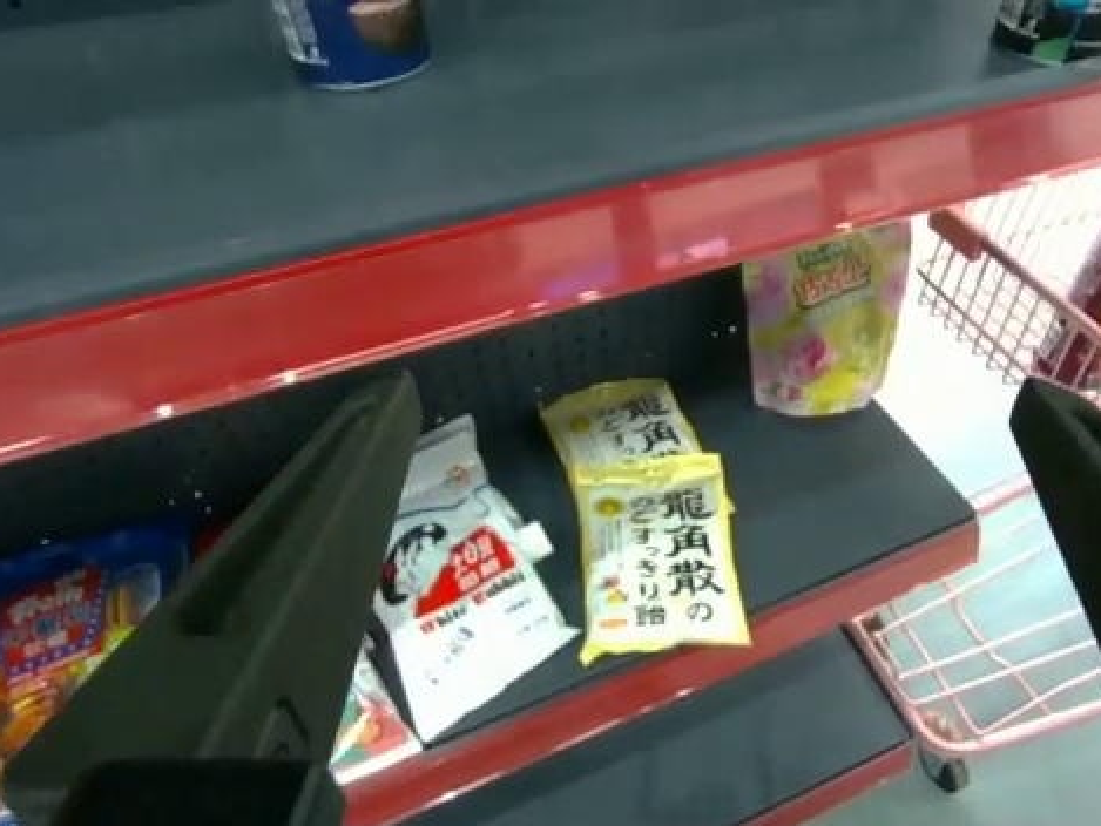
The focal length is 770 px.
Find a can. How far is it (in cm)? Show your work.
Position in the image: (353, 38)
Edge pixels: (287, 44), (428, 44)
Apparent size = 428 − 287 = 141 px
True size ≈ 6.5 cm
Distance from the camera = focal length × true size / apparent size = 770 × 6.5 / 141 = 35.5 cm
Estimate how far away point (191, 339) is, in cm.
26.1
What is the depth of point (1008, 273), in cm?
62.3
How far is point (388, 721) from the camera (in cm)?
54.9
